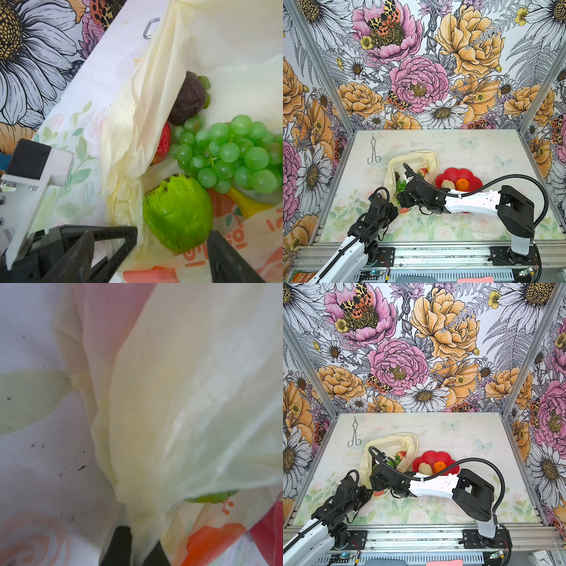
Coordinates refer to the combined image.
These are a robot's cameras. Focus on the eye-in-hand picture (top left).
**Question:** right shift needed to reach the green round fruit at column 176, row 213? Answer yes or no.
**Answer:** Yes.

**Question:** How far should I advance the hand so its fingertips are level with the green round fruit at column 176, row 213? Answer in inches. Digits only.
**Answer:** 1.7

